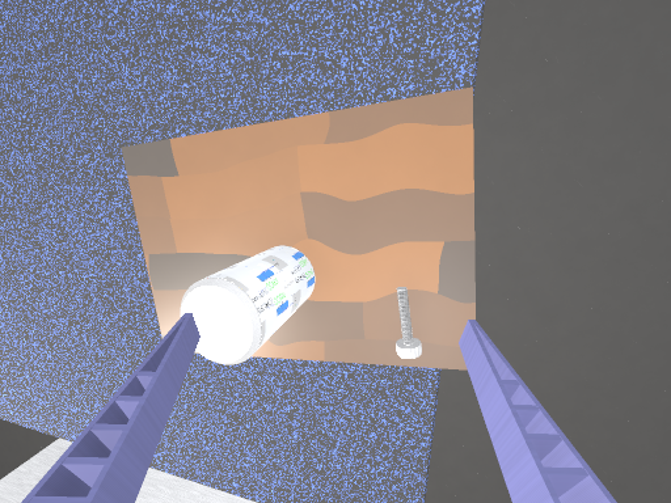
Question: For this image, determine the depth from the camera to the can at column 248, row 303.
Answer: 21 cm.

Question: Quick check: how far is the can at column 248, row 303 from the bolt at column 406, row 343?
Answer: 16 cm.

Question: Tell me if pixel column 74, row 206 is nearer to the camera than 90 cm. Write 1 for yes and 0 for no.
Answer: 1

